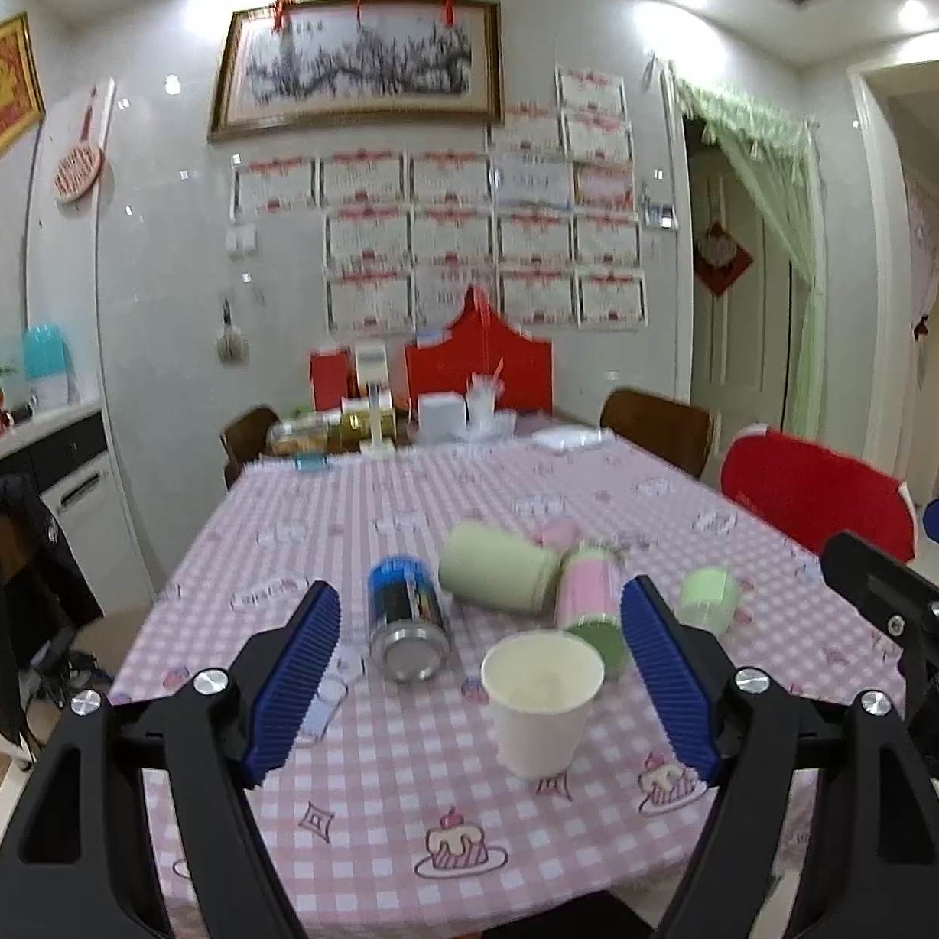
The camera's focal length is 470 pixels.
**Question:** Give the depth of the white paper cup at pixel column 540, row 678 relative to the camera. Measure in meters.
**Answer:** I'd say 0.297 m.

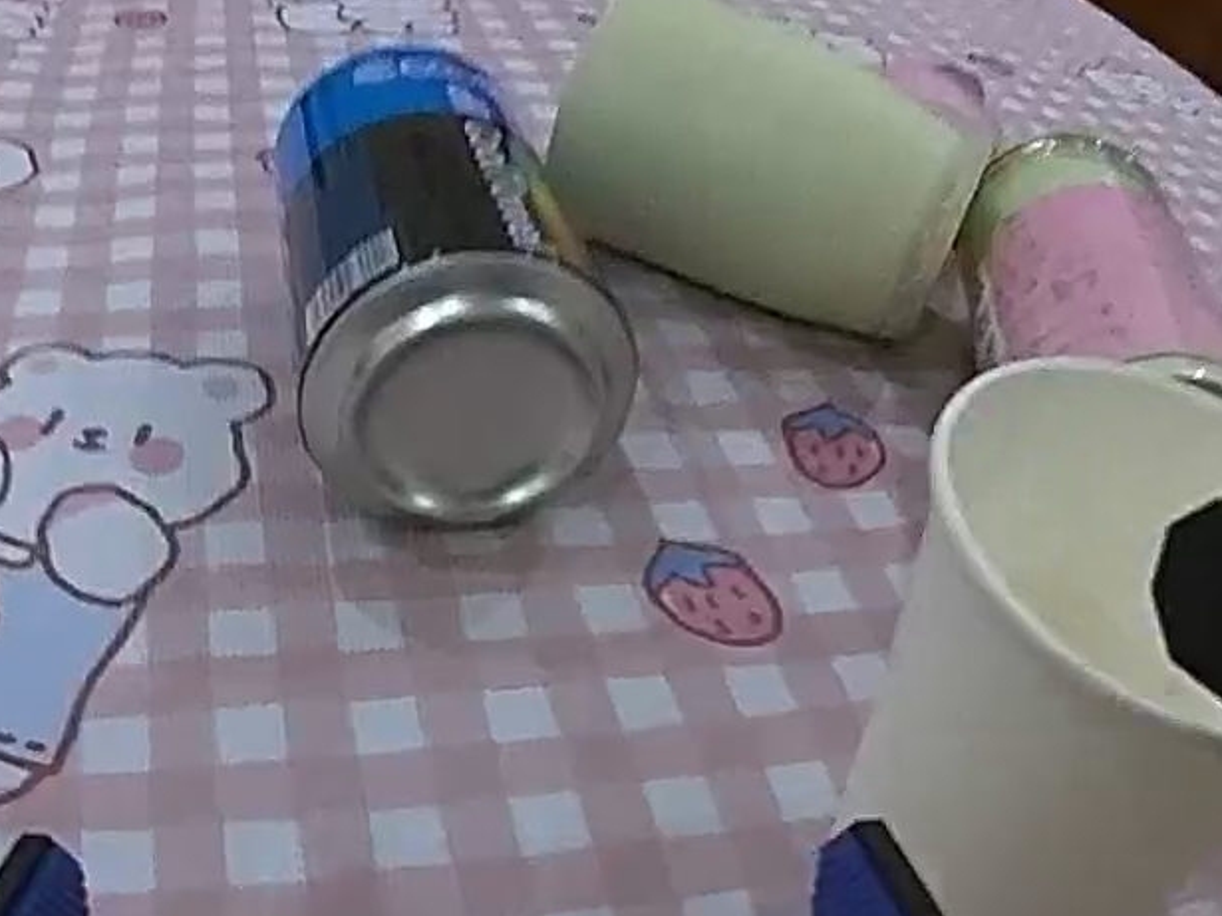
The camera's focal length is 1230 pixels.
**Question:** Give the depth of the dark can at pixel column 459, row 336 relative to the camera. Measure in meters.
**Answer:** I'd say 0.218 m.

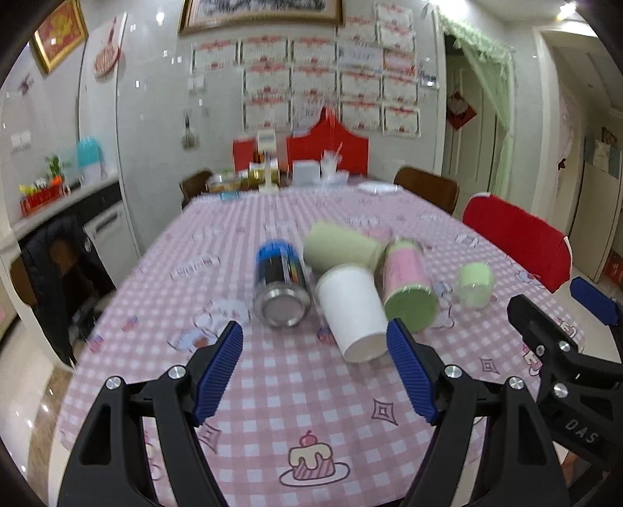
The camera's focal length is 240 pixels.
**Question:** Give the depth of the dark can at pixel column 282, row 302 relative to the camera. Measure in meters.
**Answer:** I'd say 0.255 m.

